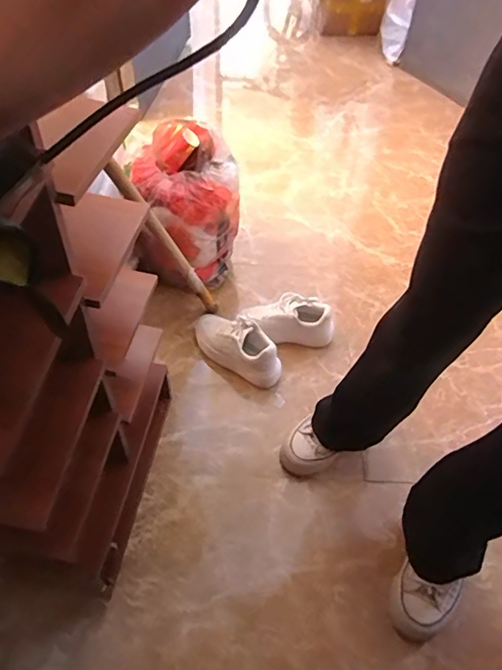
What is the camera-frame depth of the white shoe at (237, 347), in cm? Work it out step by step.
Edges: (194, 323), (281, 373)
Physical span across the line of sight ≈ 22.2 cm
Apparent span = √((281 − 194)² + (373 − 323)²) = 100 px
Focal length ≈ 480 px
Distance from the camera = focal length × physical span ÷ apparent span = 480 × 22.2 ÷ 100 = 106.6 cm
